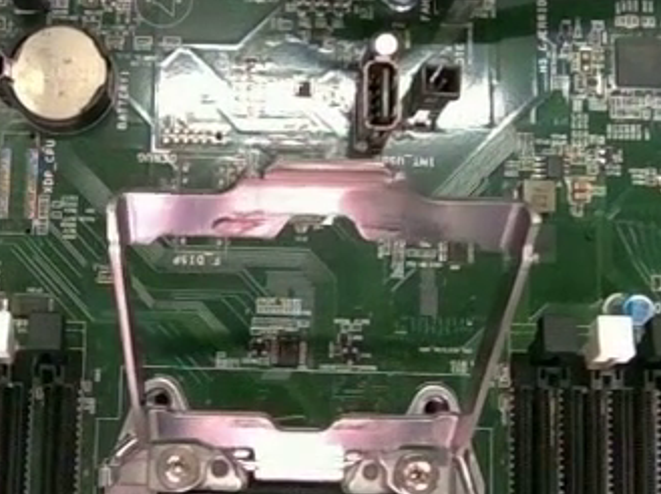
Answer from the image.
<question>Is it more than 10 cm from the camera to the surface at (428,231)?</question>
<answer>yes</answer>
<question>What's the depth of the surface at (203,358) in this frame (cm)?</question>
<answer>16.0 cm</answer>
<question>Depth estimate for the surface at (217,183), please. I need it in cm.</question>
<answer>16.5 cm</answer>
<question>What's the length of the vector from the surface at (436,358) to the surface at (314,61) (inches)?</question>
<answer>2.6 in</answer>
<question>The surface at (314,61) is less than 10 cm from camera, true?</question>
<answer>no</answer>
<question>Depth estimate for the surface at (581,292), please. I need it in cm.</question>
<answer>17.0 cm</answer>
